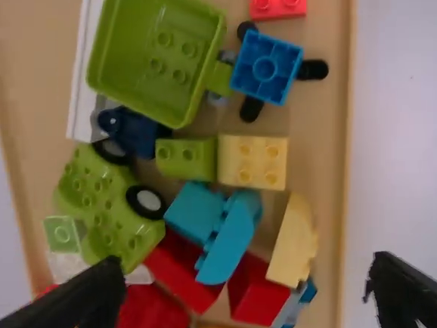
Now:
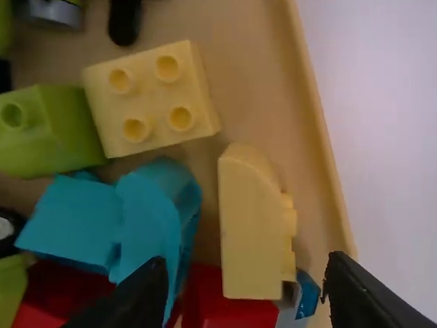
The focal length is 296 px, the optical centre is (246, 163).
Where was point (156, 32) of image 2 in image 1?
[266, 120]
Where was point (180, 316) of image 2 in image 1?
[229, 280]
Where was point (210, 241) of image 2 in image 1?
[260, 243]
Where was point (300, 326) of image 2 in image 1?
[300, 306]
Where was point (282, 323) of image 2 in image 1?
[289, 302]
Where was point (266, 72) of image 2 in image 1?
[322, 160]
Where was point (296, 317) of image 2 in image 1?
[299, 301]
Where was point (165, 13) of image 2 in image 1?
[275, 112]
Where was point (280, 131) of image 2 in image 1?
[321, 194]
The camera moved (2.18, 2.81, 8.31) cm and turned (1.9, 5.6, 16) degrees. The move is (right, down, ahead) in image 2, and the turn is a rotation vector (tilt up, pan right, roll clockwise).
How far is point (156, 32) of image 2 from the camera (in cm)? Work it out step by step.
In image 1: (266, 120)
Lens distortion: small
Without the rotation = (266, 120) rotated by (-1.9, -5.6, -16) degrees = (226, 130)
Shift in y = 130 - 32 = 98 px
Pixels from centre = 130 - 163 = -33 px
Depth = (focal length * move down - pixels from centre * move ahead) / shift = (296 * 2.81 - (-33) * 8.31) / 98 = (831.76 - (-274.23)) / 98 = 1105.99 / 98 = 11.3 cm
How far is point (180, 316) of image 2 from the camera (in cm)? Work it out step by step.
In image 1: (229, 280)
Lens distortion: small
Without the rotation = (229, 280) rotated by (-1.9, -5.6, -16) degrees = (235, 296)
Shift in x = 235 - 180 = 55 px
Pixels from centre = 235 - 246 = -11 px
Depth = (focal length * move right - pixels from centre * move ahead) / shift = (296 * 2.18 - (-11) * 8.31) / 55 = (645.28 - (-91.41)) / 55 = 736.69 / 55 = 13.4 cm
